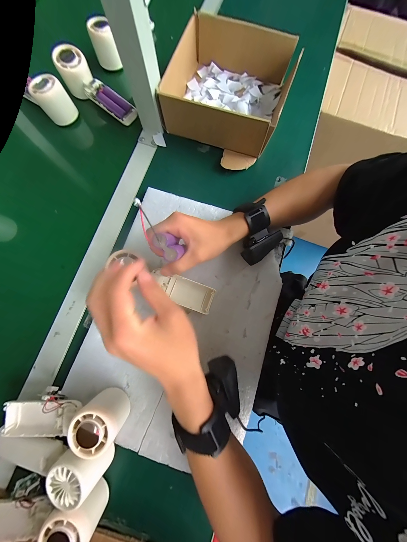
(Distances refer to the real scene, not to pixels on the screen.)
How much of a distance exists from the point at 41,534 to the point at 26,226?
49.3 cm

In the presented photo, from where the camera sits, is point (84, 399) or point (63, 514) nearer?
point (63, 514)

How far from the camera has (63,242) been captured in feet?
1.448

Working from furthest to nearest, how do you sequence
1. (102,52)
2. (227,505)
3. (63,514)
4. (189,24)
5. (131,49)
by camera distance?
(102,52) → (189,24) → (131,49) → (63,514) → (227,505)

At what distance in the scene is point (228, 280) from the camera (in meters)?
0.310

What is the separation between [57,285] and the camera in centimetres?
42.1

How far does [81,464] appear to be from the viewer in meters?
0.213

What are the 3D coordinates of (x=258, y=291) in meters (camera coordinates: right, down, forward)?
(0.093, 0.034, 0.305)

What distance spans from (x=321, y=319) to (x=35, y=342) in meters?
0.513

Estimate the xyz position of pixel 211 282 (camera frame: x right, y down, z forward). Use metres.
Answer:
(0.013, 0.020, 0.312)

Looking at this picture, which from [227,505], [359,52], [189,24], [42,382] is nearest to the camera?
[227,505]

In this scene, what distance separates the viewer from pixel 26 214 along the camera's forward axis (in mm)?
400

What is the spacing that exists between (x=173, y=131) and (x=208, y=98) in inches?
4.00

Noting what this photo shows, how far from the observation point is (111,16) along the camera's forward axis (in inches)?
9.00

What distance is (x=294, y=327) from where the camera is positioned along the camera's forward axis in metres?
0.284

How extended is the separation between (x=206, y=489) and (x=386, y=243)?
1.050ft

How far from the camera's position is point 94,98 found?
1.197 ft

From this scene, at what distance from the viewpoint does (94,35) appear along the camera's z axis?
14.06 inches

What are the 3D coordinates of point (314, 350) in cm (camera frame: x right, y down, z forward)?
(16.2, 11.7, 26.3)

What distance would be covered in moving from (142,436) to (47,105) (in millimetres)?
606

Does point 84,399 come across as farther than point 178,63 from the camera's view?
No

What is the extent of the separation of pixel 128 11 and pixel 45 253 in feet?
1.439
